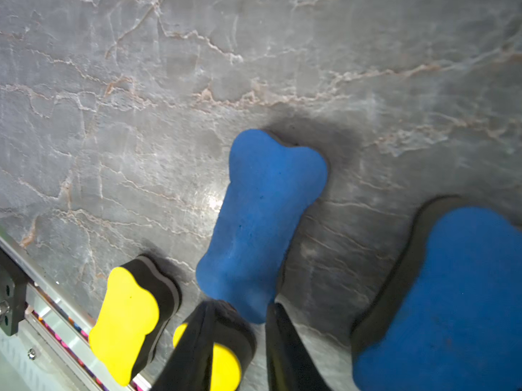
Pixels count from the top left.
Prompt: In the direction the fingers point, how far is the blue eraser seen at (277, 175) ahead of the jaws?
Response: Approx. 1.6 cm.

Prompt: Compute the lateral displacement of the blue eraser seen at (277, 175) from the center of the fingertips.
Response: Around 1.4 cm to the right.

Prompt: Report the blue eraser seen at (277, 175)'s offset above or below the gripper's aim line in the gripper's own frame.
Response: It's 5.1 cm up in the gripper's frame.

